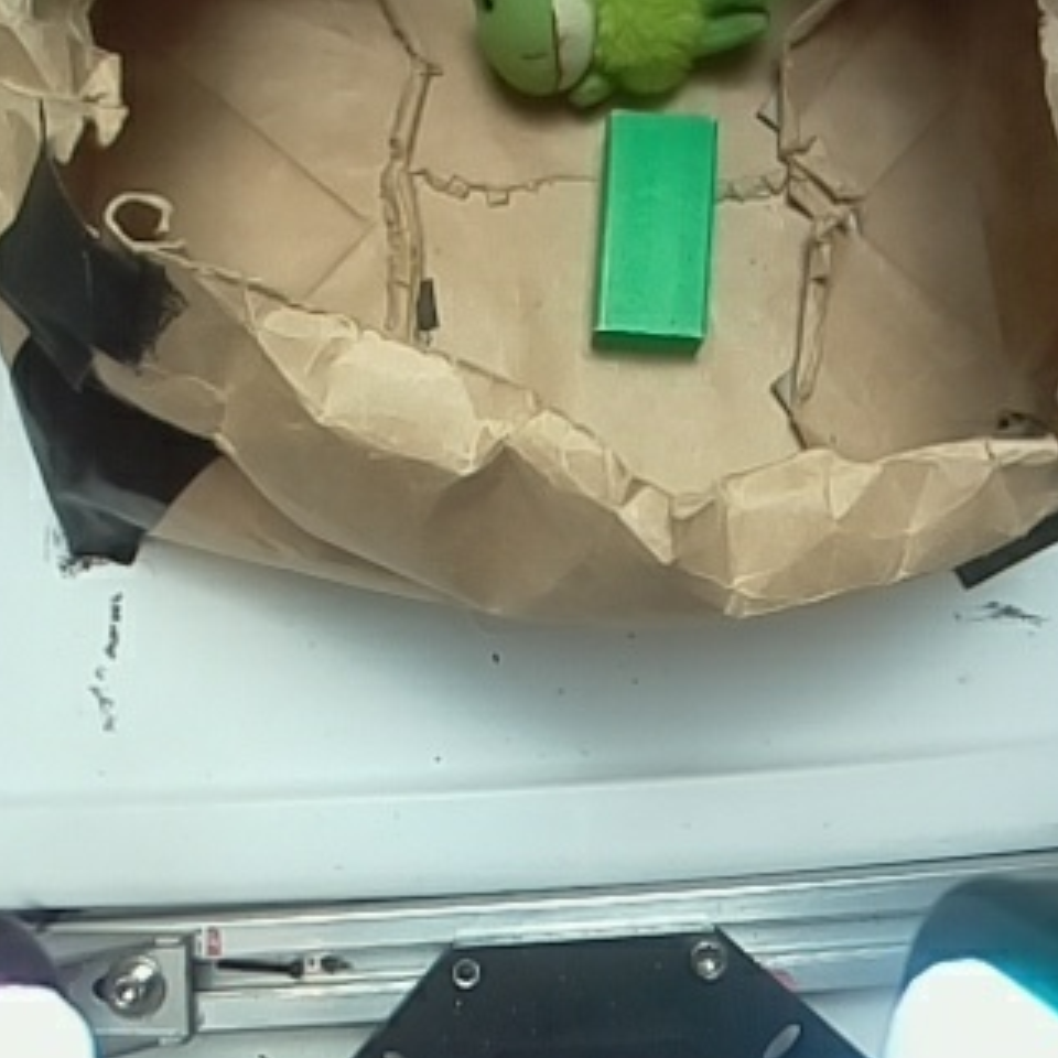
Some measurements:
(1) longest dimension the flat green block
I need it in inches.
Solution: I make the flat green block about 2.5 inches.
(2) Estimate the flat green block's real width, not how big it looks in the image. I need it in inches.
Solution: About 1.2 inches, judging by the image.
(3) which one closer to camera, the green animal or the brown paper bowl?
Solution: That's the brown paper bowl.
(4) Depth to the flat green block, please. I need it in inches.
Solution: It's roughly 11.1 inches from the lens.
